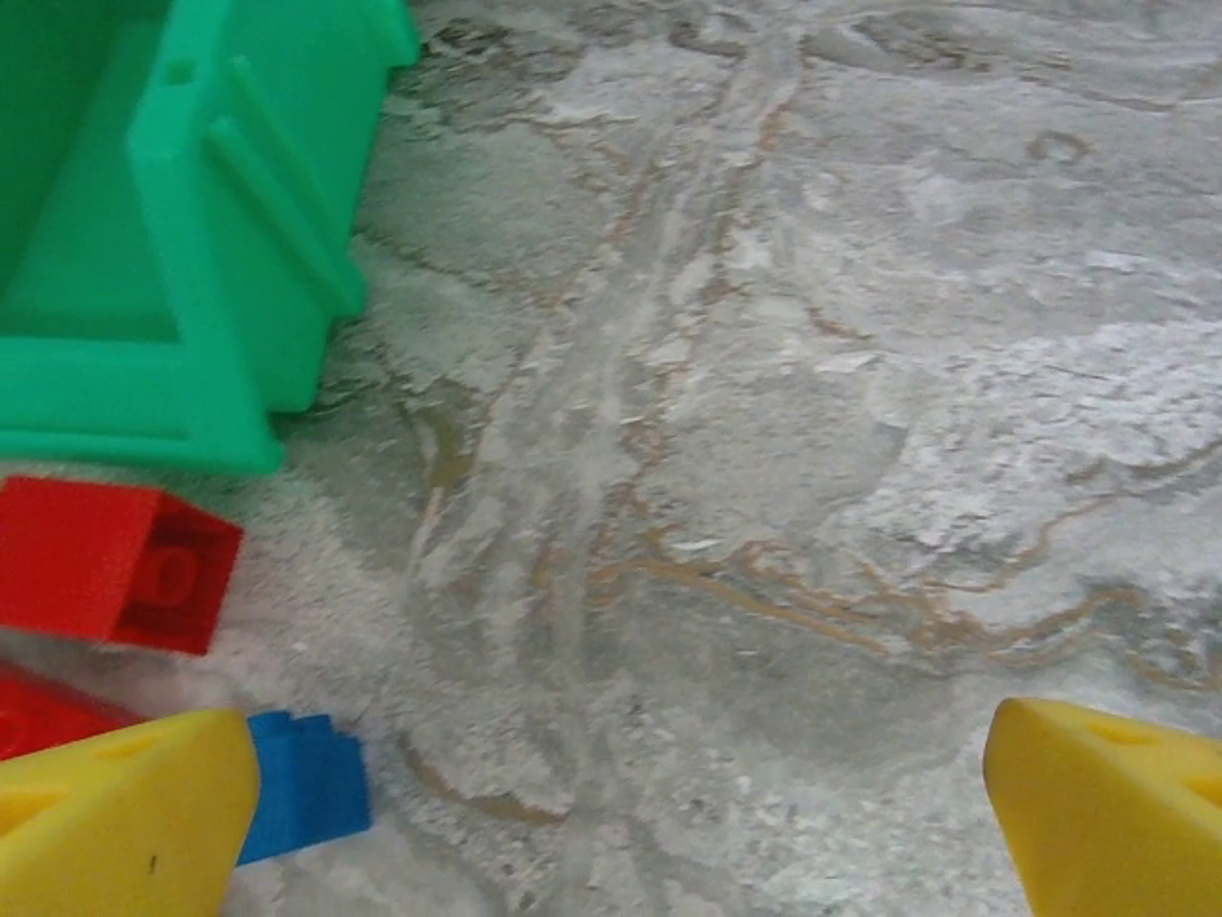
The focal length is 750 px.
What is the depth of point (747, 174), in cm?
20.5
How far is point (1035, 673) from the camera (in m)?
0.152
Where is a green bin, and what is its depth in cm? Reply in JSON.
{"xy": [172, 230], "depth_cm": 13.1}
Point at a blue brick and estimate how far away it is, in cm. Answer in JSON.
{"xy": [306, 784], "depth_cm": 13.6}
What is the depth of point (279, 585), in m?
0.178
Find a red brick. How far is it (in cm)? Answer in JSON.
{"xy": [115, 564], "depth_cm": 15.0}
